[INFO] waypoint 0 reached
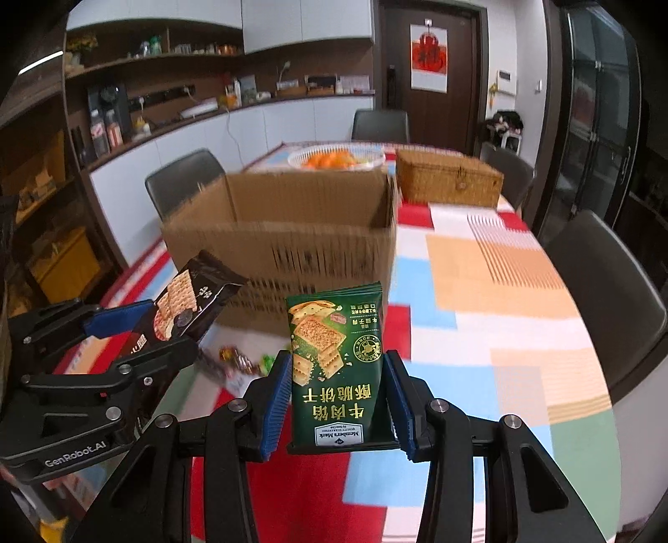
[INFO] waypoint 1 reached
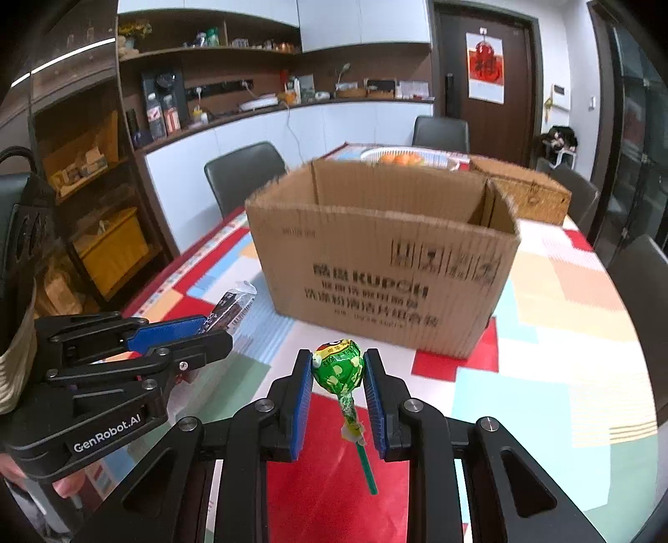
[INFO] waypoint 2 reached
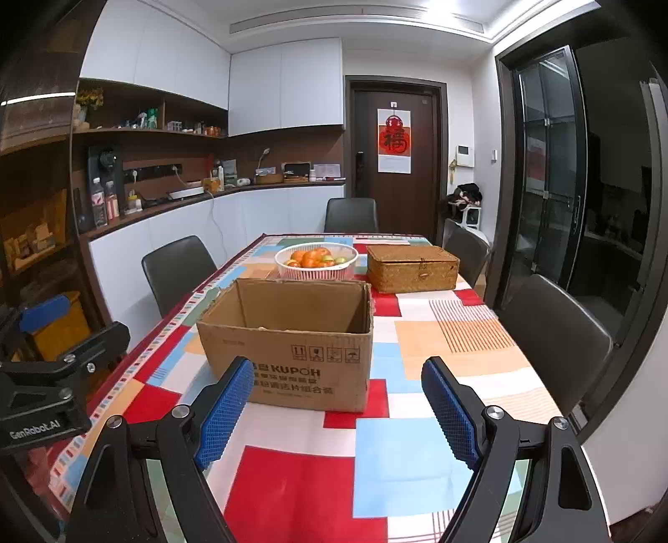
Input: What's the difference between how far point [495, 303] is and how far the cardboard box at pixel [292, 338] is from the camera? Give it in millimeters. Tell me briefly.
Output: Point [495, 303] is farther by 1629 mm.
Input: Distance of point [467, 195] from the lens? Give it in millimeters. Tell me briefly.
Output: Depth: 2029 mm.
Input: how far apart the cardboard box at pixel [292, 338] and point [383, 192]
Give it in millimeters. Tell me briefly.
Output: Around 2438 mm.
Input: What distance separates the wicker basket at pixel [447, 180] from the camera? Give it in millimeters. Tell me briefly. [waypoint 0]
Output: 506 mm or so.
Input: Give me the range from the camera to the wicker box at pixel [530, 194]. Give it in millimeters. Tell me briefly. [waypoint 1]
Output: It's 429 mm away.
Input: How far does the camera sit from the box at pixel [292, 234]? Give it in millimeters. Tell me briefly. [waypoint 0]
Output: The box at pixel [292, 234] sits about 187 mm away.
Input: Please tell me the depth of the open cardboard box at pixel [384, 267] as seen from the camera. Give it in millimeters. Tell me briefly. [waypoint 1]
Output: Around 200 mm.
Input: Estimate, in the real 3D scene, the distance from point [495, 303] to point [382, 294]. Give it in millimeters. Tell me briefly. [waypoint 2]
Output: Estimated: 1743 mm.
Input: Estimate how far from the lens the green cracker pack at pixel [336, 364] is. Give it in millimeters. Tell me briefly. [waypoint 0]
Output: It's about 109 mm away.
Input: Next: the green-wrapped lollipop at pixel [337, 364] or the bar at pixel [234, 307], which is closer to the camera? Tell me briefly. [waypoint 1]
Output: The green-wrapped lollipop, I think.
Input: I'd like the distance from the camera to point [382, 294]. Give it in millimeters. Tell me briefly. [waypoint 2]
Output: 700 mm, roughly.
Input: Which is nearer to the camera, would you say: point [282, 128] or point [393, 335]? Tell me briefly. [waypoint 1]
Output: Looks like point [393, 335].
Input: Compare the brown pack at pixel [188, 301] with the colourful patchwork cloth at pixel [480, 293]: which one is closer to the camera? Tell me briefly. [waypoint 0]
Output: Pretty sure it's the brown pack.
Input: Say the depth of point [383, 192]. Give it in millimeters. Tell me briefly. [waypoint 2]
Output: 2446 mm.
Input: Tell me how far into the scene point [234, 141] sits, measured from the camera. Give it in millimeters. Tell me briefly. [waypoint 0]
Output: The depth is 1435 mm.
